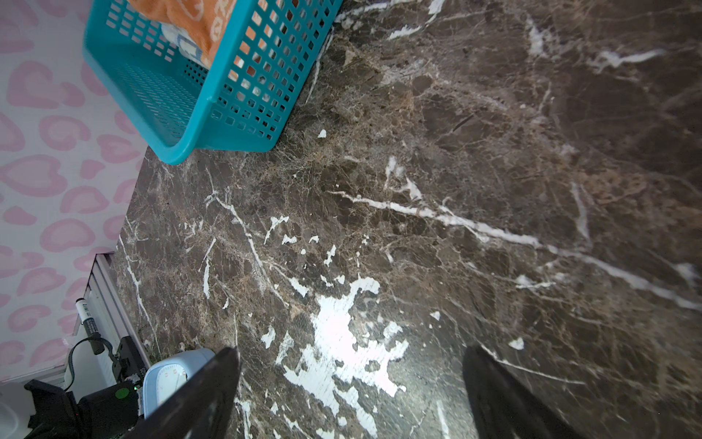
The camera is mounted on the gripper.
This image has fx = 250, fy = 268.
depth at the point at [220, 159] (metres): 0.338
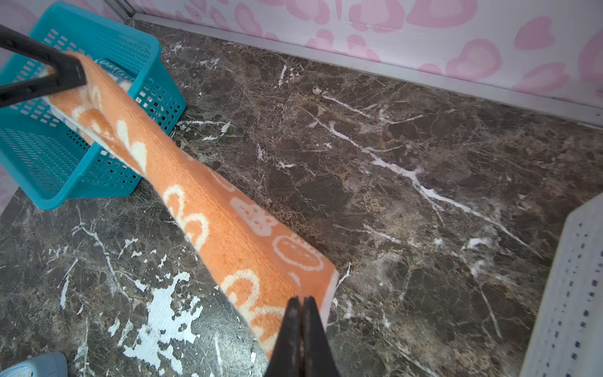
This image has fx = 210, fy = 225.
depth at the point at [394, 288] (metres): 0.247
